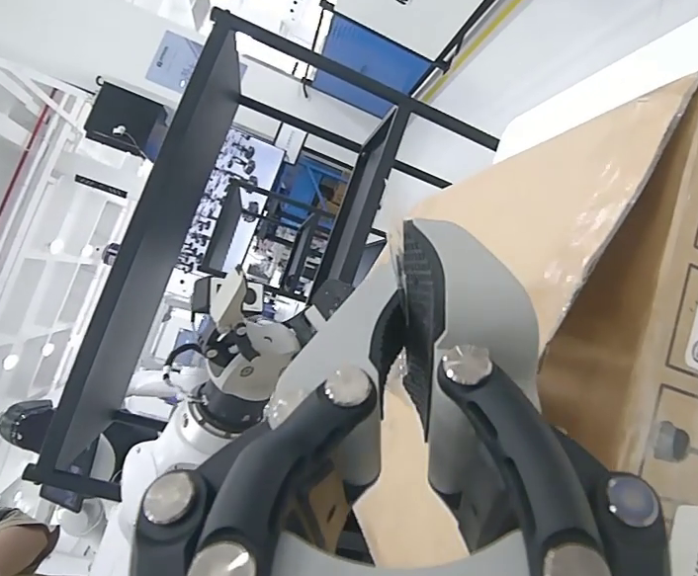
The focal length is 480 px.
point (323, 278) observed depth:
1052 millimeters
closer to viewer point (434, 272) vs point (589, 403):
point (434, 272)
measured depth of point (689, 60):
354 millimeters
closest to lens, point (33, 35) or point (131, 340):
point (131, 340)
depth reading for point (668, 396):
137 millimeters
